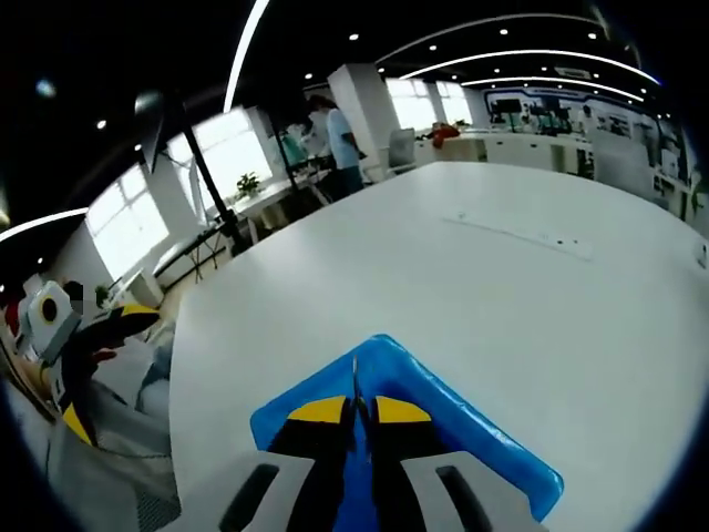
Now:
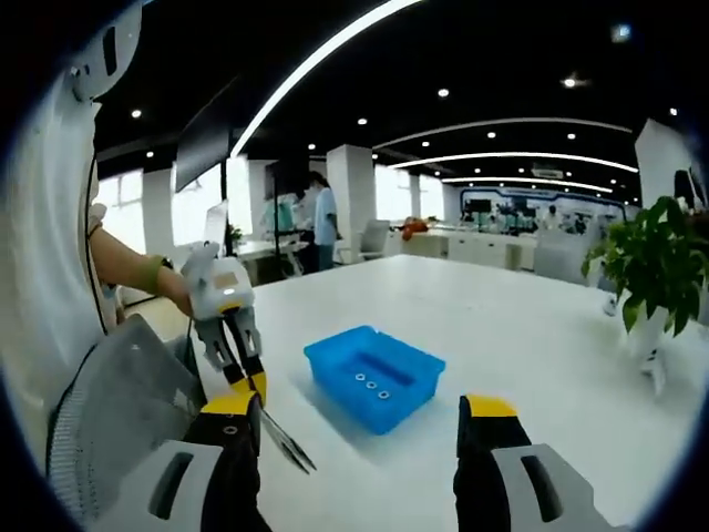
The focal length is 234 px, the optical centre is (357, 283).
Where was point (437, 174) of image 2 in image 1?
[454, 78]
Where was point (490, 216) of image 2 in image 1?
[521, 117]
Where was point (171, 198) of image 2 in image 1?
[177, 174]
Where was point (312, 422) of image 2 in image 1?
out of view
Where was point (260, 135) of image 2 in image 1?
[245, 84]
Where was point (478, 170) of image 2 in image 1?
[497, 70]
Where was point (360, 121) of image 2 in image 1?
[352, 37]
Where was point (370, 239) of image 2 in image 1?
[398, 153]
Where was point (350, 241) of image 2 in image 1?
[377, 157]
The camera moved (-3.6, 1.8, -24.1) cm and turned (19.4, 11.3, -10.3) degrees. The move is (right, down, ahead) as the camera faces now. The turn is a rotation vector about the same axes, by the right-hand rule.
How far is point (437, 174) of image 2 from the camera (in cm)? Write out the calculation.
In image 1: (454, 78)
Lens distortion: too large to triangulate
Estimated depth ~ 508.9 cm
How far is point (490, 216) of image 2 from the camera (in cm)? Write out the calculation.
In image 1: (521, 117)
Lens distortion: too large to triangulate
Estimated depth ~ 449.6 cm
